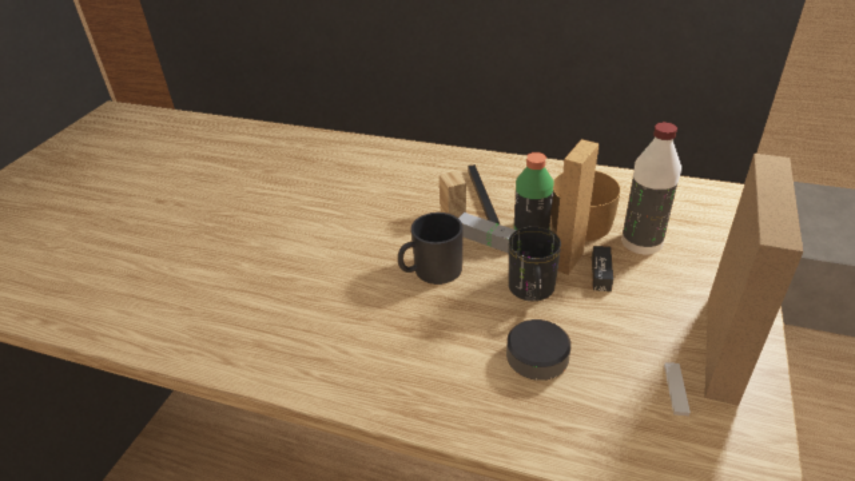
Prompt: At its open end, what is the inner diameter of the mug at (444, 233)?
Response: 72 mm.

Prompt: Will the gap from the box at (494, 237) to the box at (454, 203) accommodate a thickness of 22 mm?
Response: No.

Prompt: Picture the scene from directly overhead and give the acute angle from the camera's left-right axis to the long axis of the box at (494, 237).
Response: 33°.

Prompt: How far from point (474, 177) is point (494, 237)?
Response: 199 mm.

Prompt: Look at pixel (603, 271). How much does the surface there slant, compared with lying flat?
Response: 2°.

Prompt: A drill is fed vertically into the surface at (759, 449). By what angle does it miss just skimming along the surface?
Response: 90°.

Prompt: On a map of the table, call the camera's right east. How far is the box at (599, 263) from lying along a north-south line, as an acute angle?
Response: 12°.

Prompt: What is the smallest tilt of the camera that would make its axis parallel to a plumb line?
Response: 51°.

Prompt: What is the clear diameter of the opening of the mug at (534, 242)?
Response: 73 mm.

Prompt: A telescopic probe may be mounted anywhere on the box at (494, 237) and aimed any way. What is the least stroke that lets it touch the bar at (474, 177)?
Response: 10 mm.

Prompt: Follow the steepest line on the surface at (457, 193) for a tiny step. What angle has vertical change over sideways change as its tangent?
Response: 89°.

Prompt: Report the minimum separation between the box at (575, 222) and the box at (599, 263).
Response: 15 mm.

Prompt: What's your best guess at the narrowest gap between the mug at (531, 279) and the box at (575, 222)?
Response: 13 mm.

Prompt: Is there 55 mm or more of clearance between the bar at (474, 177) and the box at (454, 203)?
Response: No.

